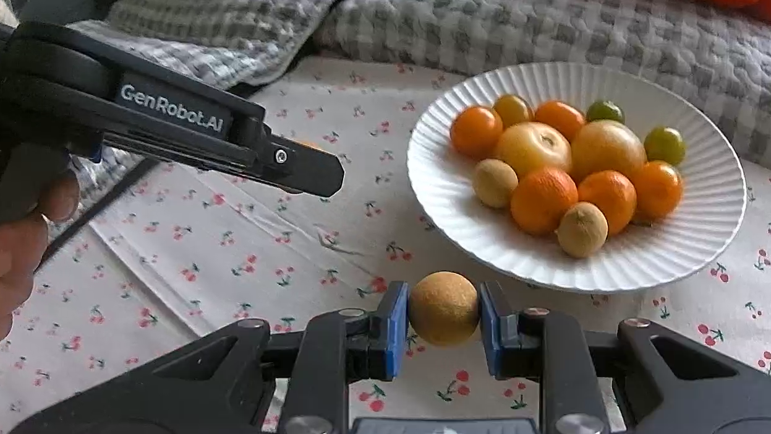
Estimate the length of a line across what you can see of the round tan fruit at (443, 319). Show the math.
True span ~ 2.2 cm
Endpoints: (442, 272), (445, 346)
Apparent span = sqrt((445 - 442)**2 + (346 - 272)**2) = 74 px
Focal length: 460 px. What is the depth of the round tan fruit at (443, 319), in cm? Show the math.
Depth = focal length * true span / apparent span = 460 * 2.2 / 74 = 13.7 cm
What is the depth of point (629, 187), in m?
0.24
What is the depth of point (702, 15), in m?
0.37
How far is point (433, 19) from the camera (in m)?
0.41
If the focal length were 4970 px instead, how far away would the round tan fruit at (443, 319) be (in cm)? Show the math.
Depth = focal length * true span / apparent span = 4970 * 2.2 / 74 = 147.8 cm
